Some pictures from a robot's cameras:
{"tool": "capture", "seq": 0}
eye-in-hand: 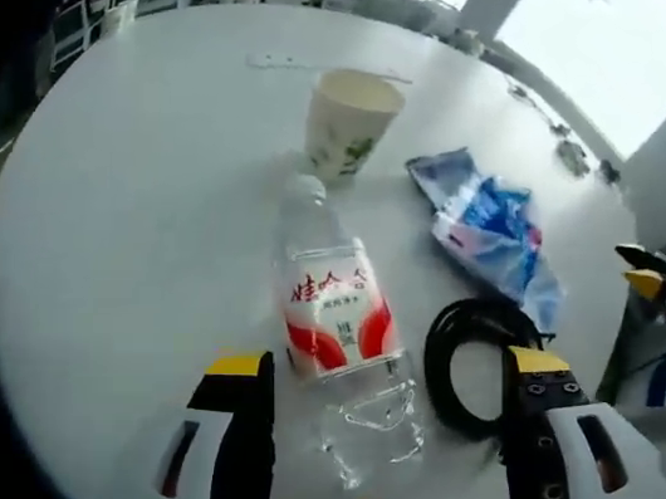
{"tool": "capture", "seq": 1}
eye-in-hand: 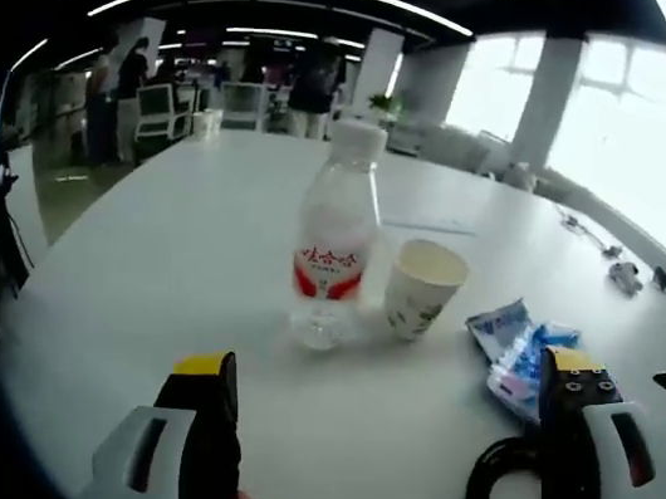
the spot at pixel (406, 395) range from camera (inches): 7
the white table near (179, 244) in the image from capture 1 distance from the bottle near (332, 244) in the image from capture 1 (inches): 10
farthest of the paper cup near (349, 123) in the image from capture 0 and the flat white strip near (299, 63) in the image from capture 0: flat white strip
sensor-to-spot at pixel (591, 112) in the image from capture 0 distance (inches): 45
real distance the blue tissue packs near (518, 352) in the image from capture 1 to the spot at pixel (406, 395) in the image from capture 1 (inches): 5
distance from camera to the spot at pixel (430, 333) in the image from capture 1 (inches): 10
